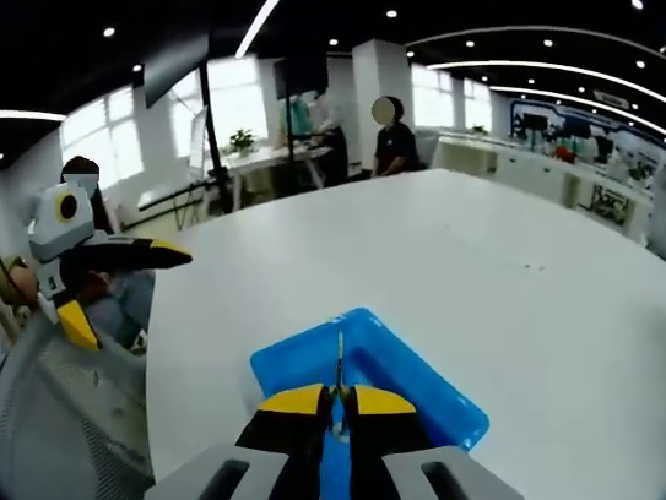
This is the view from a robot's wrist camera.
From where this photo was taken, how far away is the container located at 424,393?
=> about 0.18 m
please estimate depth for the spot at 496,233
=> about 0.49 m
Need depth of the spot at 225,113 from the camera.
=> about 3.40 m
